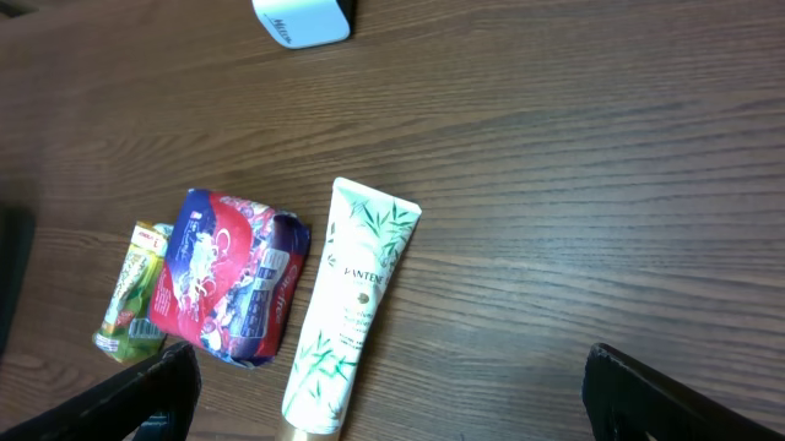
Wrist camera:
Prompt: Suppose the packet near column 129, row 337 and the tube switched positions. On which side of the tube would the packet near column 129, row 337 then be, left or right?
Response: right

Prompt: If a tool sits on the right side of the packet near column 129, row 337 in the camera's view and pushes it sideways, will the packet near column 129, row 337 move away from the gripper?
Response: yes

